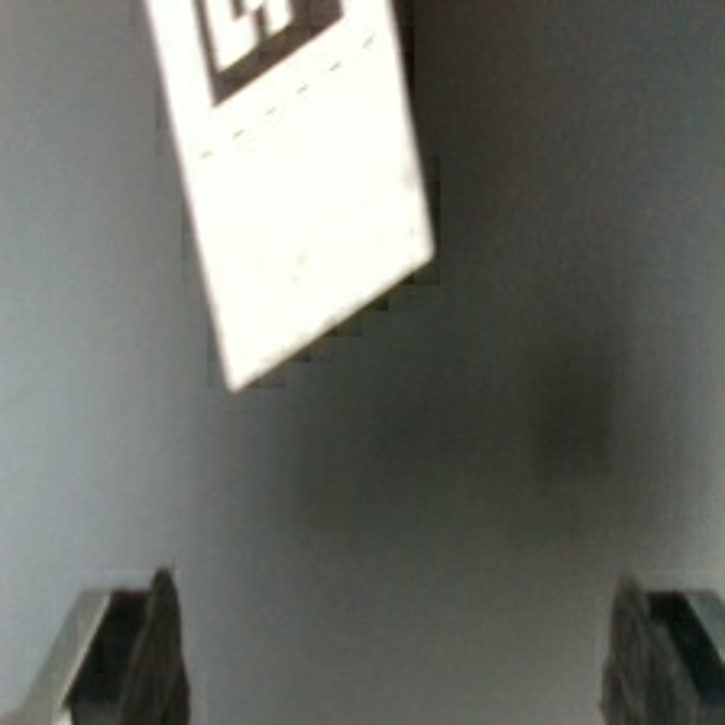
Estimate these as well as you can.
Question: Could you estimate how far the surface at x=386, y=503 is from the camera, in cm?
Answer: 10.5 centimetres.

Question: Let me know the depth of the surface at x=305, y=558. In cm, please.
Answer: 10.7 centimetres.

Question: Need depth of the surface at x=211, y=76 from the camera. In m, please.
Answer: 0.071 metres.

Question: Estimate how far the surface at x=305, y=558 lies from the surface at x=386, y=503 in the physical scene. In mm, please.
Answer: 18 millimetres.

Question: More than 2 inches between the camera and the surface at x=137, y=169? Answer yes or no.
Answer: Yes.

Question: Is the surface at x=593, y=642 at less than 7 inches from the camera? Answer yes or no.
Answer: Yes.

